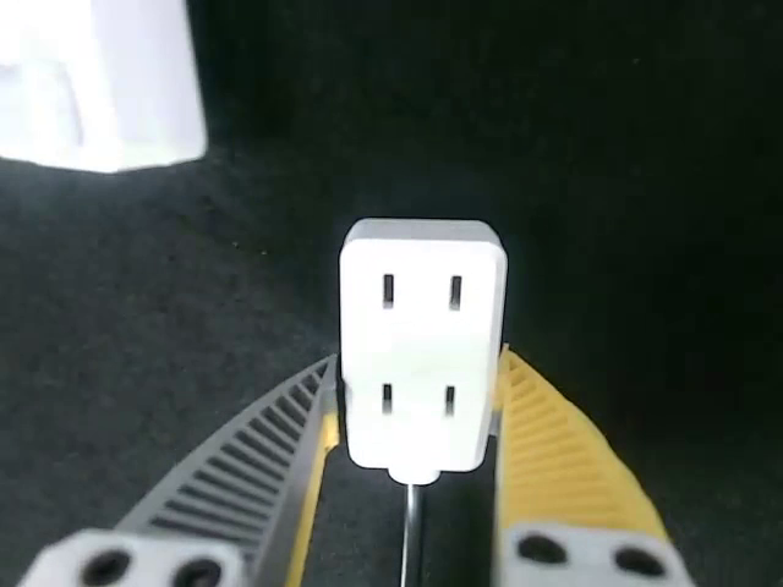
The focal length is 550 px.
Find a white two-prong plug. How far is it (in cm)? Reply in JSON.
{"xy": [422, 281], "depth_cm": 10.2}
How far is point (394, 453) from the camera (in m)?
0.117
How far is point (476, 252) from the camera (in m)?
0.099
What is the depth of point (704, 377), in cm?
12.5
